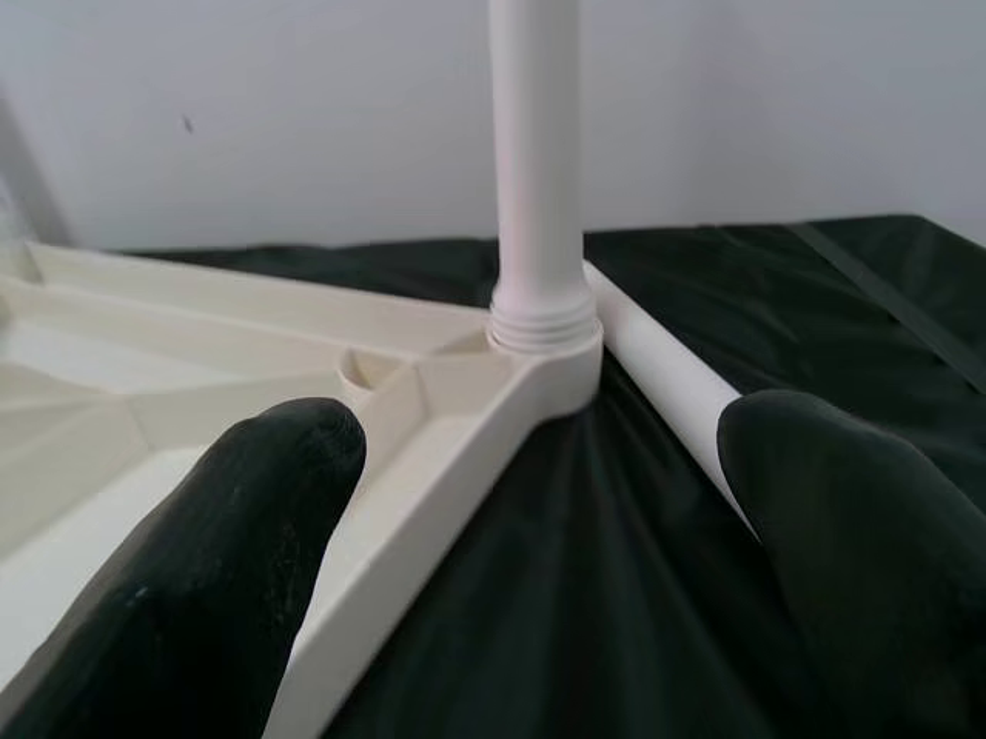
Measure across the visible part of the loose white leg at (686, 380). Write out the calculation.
True size ~ 3.0 cm
Opposite edges: (653, 407), (706, 365)
Size in the image = sqrt((706 - 653)**2 + (407 - 365)**2) = 68 px
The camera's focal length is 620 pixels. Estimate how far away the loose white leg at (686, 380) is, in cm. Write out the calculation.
Distance = focal length * true size / size in the image = 620 * 3.0 / 68 = 27.4 cm
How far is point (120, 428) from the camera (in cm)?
28.1
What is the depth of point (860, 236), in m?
0.469
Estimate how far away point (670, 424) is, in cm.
27.4
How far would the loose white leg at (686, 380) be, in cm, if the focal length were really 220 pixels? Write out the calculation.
Distance = focal length * true size / size in the image = 220 * 3.0 / 68 = 9.7 cm
